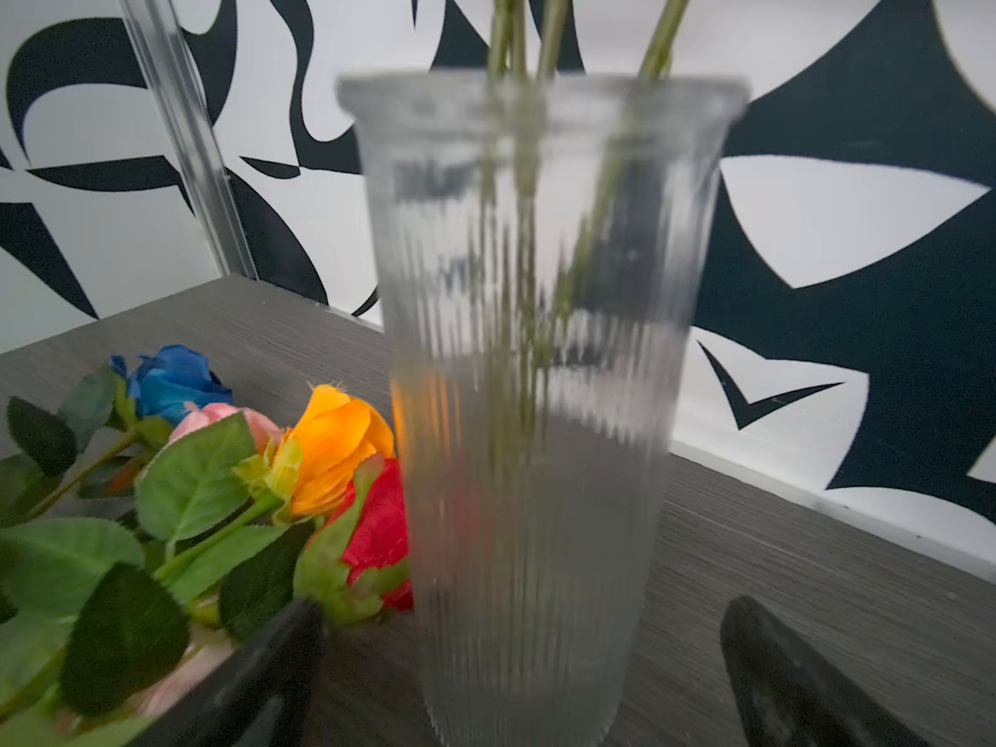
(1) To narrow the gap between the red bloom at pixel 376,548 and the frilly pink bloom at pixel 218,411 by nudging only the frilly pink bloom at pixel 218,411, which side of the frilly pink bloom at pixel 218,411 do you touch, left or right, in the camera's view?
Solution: left
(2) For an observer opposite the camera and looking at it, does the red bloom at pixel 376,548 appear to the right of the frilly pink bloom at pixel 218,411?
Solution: no
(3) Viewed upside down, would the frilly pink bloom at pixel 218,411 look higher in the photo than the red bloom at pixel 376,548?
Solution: no
